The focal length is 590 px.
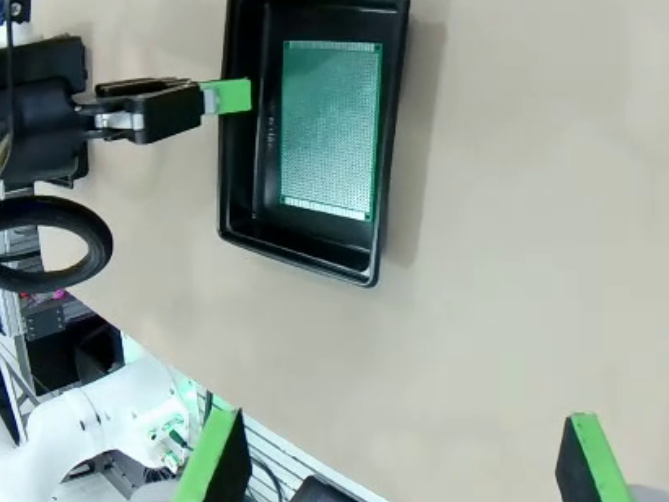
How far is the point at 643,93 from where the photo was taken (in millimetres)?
257

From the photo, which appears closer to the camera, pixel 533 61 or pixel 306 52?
pixel 533 61

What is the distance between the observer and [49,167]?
326 mm

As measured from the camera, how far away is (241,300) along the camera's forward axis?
521mm

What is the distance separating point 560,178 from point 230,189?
9.55 inches

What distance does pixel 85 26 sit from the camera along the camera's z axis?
2.095 ft

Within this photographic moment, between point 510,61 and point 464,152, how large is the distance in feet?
0.203

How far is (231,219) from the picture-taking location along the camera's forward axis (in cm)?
44.3

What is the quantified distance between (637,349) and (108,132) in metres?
0.332

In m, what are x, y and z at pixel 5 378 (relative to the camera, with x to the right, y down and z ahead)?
(-1.123, 0.420, 1.725)

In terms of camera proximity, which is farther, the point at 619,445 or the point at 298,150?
the point at 298,150

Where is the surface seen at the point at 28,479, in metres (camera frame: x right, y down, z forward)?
(-0.454, 0.326, 0.724)

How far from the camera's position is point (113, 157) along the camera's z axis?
0.639 m

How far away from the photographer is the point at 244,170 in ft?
1.430

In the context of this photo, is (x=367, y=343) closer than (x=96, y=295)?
Yes

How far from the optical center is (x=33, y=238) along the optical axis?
174.8 centimetres

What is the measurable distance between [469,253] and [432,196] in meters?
0.043

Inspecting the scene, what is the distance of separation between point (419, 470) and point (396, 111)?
0.265 metres

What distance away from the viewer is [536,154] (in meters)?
0.306

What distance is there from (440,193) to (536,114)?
81 millimetres

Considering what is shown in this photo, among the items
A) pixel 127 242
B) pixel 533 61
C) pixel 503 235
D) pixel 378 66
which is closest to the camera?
pixel 533 61

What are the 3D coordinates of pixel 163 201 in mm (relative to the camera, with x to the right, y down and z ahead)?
(-176, -51, 579)

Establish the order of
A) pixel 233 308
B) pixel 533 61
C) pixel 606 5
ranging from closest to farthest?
pixel 606 5 < pixel 533 61 < pixel 233 308
